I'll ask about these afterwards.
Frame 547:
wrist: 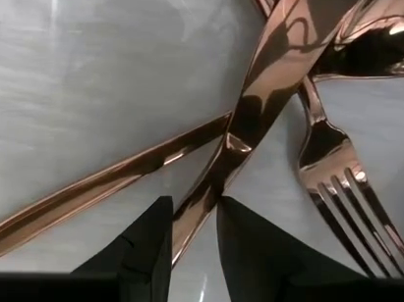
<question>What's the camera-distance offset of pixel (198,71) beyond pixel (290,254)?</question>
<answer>4.3 centimeters</answer>
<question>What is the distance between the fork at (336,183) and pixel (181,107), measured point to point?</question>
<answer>6.9 centimeters</answer>
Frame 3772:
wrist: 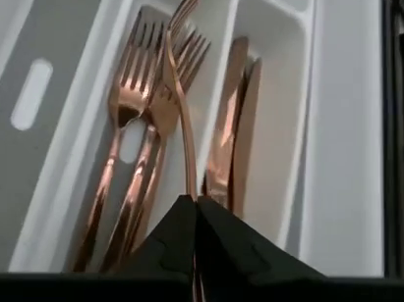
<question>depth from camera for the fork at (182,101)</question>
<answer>17.6 centimeters</answer>
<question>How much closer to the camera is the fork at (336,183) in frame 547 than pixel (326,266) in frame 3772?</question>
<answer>6.2 centimeters</answer>
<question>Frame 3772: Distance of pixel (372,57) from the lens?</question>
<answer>24.3 centimeters</answer>
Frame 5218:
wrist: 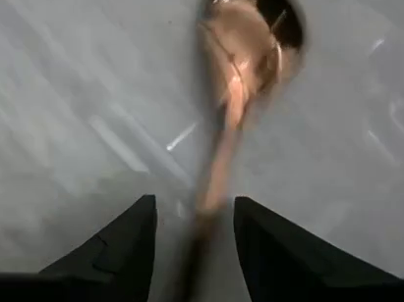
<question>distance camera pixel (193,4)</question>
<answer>12.1 centimeters</answer>
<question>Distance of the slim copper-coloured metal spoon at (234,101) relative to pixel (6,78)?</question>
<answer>7.9 centimeters</answer>
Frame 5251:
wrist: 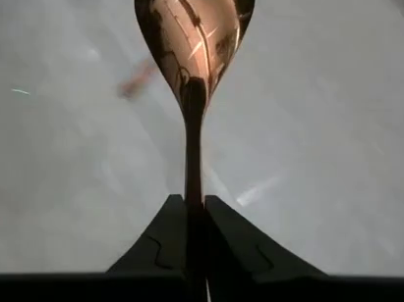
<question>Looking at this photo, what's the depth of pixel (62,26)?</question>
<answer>26.0 centimeters</answer>
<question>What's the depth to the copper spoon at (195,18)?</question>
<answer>10.6 centimeters</answer>
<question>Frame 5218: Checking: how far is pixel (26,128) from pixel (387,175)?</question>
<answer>13.1 centimeters</answer>
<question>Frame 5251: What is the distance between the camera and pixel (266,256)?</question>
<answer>6.6 centimeters</answer>
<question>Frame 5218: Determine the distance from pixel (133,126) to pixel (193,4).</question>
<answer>5.3 centimeters</answer>
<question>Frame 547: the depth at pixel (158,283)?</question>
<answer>6.5 centimeters</answer>
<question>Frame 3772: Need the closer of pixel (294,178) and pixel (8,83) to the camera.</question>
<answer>Pixel (8,83)</answer>
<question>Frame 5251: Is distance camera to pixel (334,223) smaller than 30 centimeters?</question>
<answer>Yes</answer>
